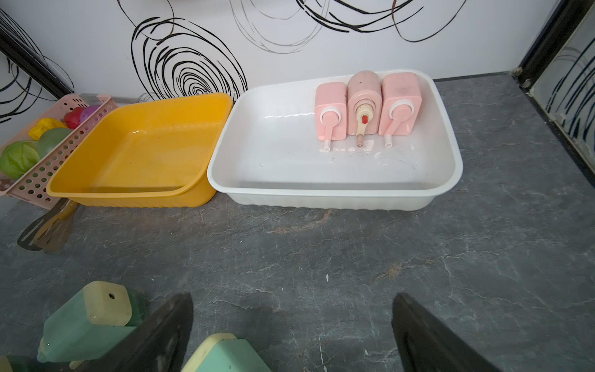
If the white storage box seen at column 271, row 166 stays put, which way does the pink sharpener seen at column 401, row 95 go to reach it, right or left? left
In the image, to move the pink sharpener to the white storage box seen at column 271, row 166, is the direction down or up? down
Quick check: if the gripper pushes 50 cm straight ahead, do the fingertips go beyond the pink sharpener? yes
